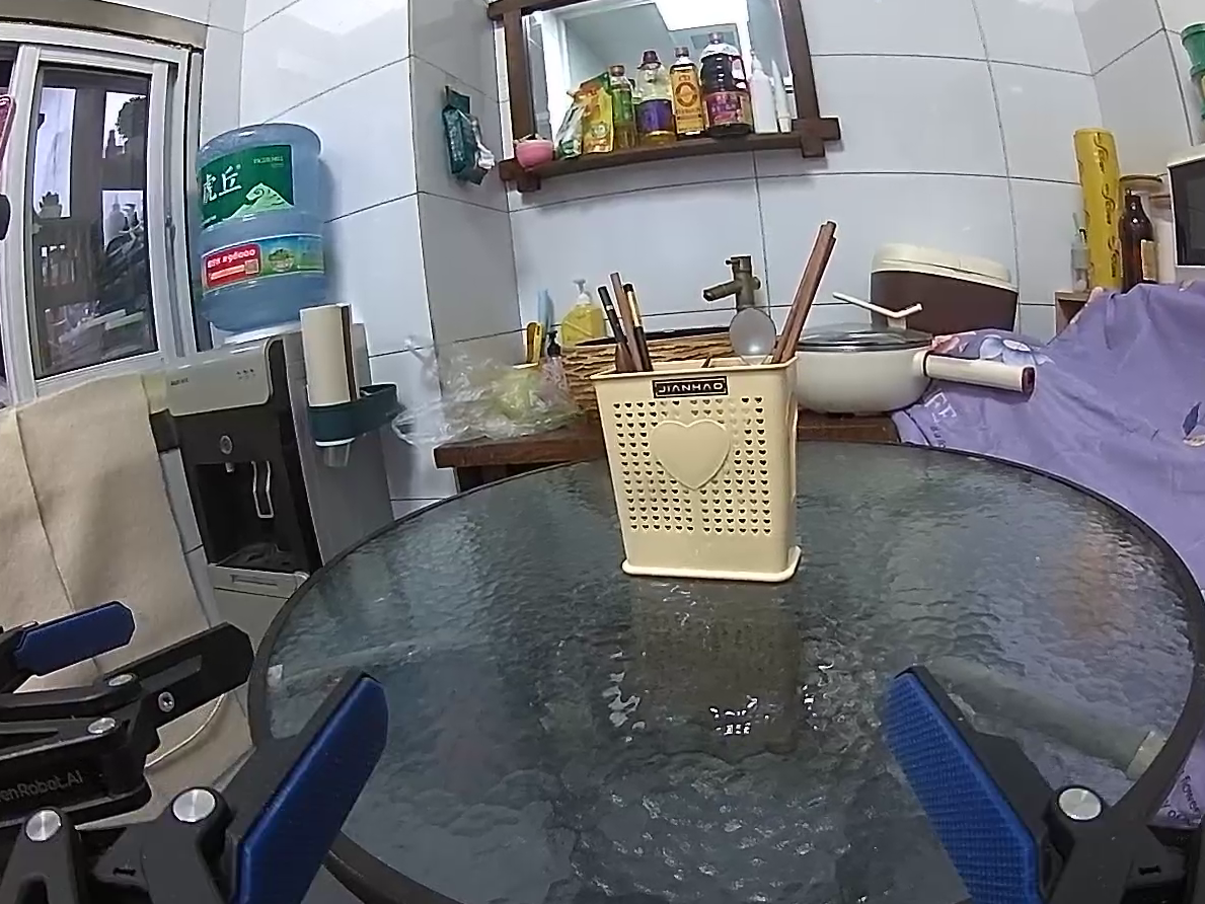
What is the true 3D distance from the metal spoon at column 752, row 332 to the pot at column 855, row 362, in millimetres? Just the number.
516
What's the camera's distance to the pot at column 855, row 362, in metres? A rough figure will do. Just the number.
0.90
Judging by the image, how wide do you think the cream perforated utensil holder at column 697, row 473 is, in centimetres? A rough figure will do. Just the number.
13
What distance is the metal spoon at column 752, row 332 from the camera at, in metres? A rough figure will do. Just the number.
0.45
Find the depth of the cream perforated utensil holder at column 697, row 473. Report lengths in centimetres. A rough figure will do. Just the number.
44
